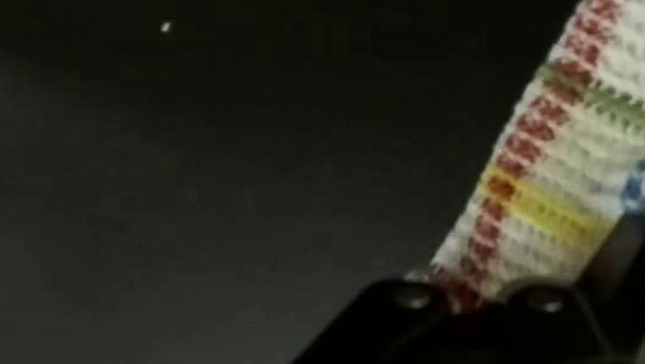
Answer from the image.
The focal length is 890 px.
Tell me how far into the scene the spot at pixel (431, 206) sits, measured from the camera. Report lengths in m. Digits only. 0.244
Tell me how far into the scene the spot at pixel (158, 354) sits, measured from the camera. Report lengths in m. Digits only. 0.324
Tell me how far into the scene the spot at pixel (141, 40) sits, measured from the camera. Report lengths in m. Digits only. 0.327
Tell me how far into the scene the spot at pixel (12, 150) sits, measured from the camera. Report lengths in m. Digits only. 0.383
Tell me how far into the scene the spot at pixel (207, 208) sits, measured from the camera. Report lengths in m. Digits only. 0.306
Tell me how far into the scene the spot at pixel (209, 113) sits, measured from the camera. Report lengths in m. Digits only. 0.304
